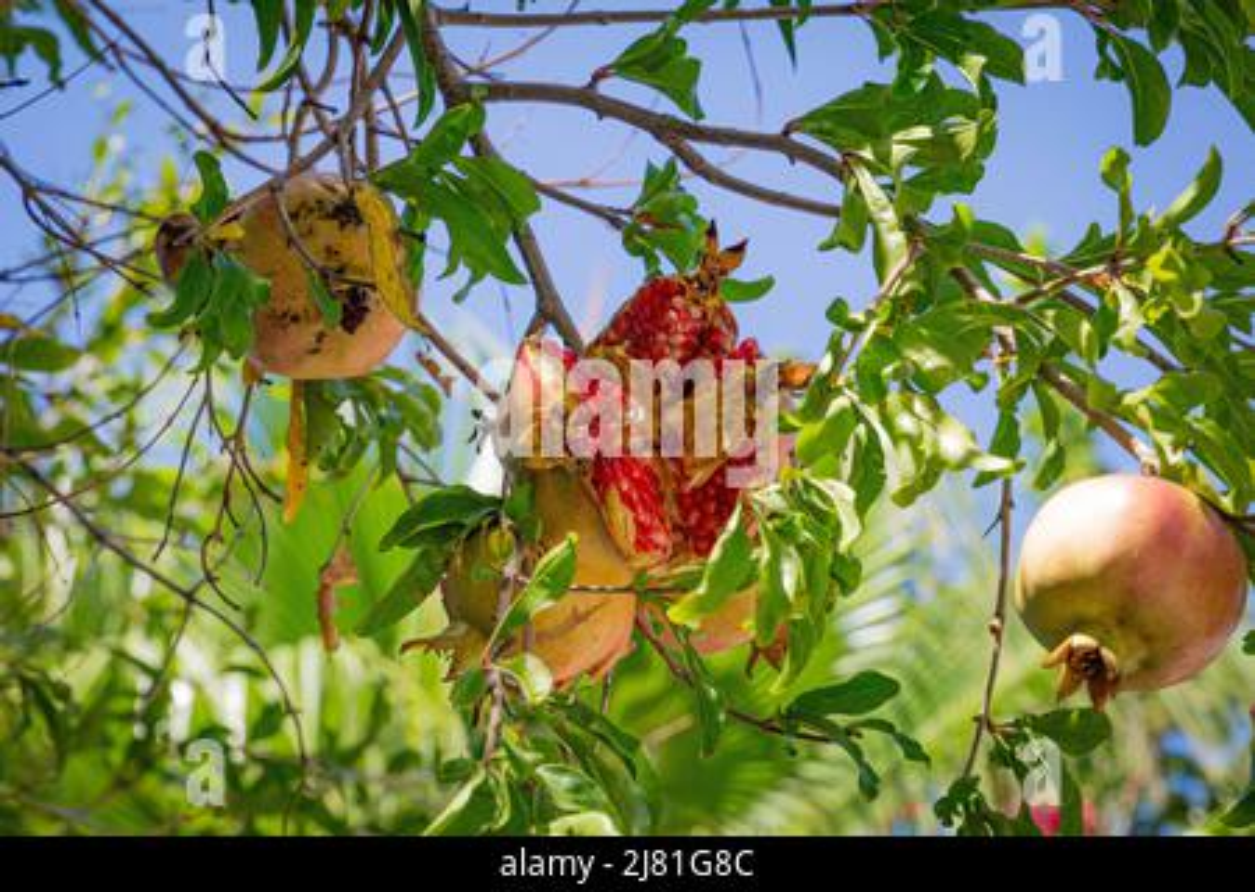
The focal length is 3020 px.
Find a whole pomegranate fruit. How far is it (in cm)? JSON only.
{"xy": [291, 277], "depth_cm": 118.0}
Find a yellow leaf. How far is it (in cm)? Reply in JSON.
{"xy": [389, 257], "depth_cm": 114.8}
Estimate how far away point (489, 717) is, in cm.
101.8
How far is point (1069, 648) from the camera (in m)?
1.05
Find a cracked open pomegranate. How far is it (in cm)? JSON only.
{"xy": [609, 483], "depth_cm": 108.0}
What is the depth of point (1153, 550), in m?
1.03
